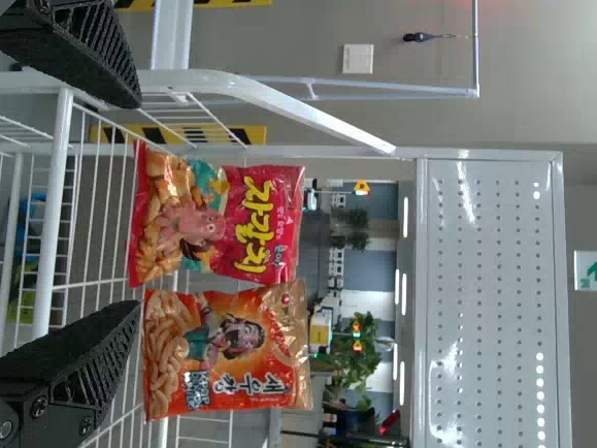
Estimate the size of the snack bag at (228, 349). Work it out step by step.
Actual size ~ 20.8 cm
Endpoints: (143, 355), (306, 345)
Size in pixels = sqrt((306 - 143)**2 + (355 - 345)**2) = 163 px
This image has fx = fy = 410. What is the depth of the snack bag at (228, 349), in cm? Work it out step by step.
Depth = focal length * actual size / size in pixels = 410 * 20.8 / 163 = 52.3 cm
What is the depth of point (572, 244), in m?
2.27
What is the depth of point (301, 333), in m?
0.53
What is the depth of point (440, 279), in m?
0.54
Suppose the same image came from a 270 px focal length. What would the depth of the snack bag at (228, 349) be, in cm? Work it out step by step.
Depth = focal length * actual size / size in pixels = 270 * 20.8 / 163 = 34.5 cm
